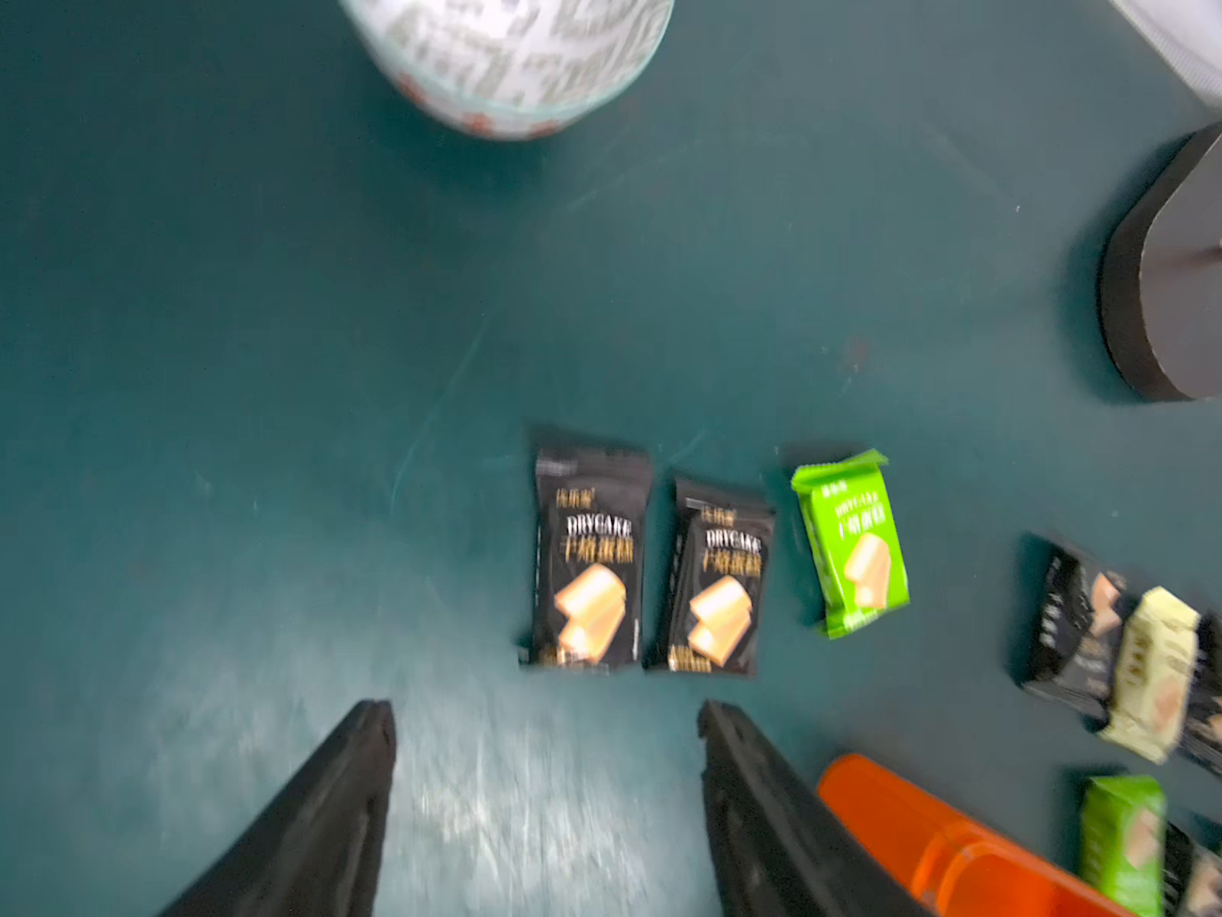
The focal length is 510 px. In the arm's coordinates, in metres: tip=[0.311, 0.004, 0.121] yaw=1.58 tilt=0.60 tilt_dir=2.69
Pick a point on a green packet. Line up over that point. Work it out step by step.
Green packet: pixel (843, 491)
Spot straight below the gripper: (468, 601)
Offset right in the picture: about 0.168 m
Offset up in the picture: about 0.037 m
Picture right, in the arm's axes = (cos(yaw), sin(yaw)) = (cos(1.58), sin(1.58)) = (-0.009, 1.000)
Picture up, in the arm's axes = (-sin(yaw), cos(yaw)) = (-1.000, -0.009)
Move = offset right * picture right + offset up * picture up = 0.168 * (-0.009, 1.000) + 0.037 * (-1.000, -0.009) = (-0.039, 0.168) m
Goal = tip + move = (0.311, 0.004) + (-0.039, 0.168) = (0.272, 0.172) m
Distance to move = sqrt((-0.039)^2 + 0.168^2) = 0.172 m
Lined up before the move (within 0.02 m)? 0.172 >= 0.02, so no
